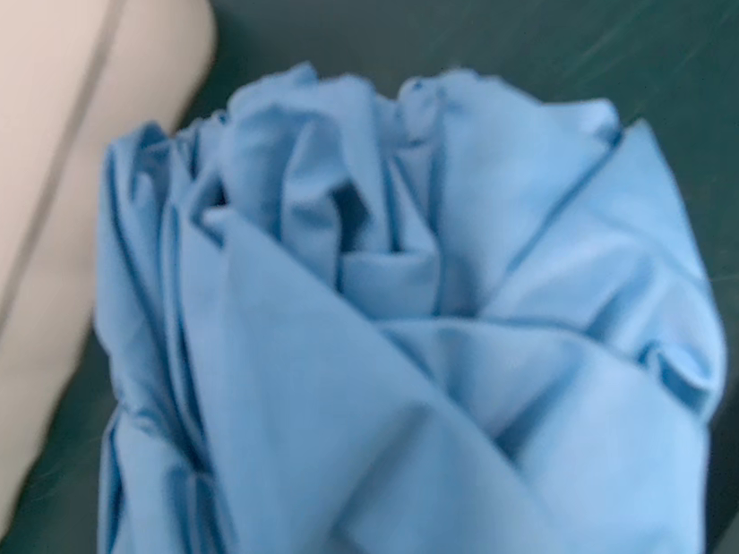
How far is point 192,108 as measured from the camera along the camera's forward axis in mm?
166

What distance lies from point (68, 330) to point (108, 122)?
58mm

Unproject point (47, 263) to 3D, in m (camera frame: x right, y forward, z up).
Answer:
(-0.075, 0.139, 0.003)

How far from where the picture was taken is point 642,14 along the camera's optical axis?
12.0 centimetres

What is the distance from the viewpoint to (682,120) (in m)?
0.117

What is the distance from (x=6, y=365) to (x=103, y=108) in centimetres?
6.3

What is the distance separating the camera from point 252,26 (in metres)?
0.160

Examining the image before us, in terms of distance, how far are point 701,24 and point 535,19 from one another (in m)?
0.032

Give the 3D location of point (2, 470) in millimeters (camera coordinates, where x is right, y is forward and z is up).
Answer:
(-101, 166, -49)

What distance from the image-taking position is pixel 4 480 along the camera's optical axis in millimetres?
170

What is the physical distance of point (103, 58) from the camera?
124mm

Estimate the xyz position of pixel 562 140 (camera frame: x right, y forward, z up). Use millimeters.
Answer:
(23, 73, 15)

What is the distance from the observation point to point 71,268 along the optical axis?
0.485ft

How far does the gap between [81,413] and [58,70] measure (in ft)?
0.348

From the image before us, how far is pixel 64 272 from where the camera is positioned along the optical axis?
146 mm

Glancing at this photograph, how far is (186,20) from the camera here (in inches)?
5.66

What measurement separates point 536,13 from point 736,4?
0.037 m
